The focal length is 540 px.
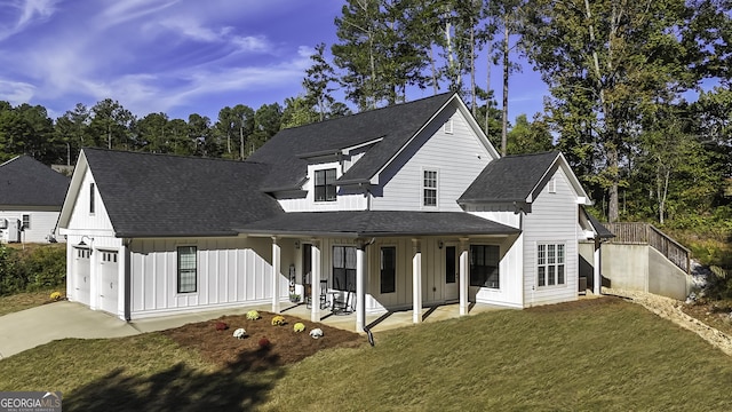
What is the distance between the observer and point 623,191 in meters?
40.1

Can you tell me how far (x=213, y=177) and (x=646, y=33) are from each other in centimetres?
2737

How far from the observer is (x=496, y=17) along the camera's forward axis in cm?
3747

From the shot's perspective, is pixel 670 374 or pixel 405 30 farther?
pixel 405 30

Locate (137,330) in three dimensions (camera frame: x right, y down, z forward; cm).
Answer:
(-673, 366, 1590)

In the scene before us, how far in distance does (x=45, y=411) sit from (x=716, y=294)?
2360 cm

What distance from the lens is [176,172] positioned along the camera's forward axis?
21.5m

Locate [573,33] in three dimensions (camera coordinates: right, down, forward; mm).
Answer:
(12893, -10691, 33469)

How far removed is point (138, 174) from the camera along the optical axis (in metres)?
20.0

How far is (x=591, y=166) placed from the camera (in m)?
36.4

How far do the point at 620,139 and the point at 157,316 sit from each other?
1169 inches

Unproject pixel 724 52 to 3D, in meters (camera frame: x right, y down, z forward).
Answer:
(23.48, -10.07, 35.28)

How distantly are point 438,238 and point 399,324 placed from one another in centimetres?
439

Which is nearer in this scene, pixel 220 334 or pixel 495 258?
pixel 220 334

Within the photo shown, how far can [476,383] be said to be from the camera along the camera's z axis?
1120 centimetres

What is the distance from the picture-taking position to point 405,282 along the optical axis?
60.5 feet

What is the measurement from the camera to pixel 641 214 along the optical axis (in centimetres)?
3703

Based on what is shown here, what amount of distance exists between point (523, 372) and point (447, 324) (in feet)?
14.3

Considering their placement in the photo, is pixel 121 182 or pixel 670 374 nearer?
pixel 670 374

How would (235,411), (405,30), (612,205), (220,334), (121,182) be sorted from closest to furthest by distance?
(235,411), (220,334), (121,182), (612,205), (405,30)

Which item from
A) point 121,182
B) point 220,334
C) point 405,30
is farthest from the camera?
point 405,30

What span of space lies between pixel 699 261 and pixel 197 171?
2280 cm

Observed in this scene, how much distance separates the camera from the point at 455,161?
20.4 metres
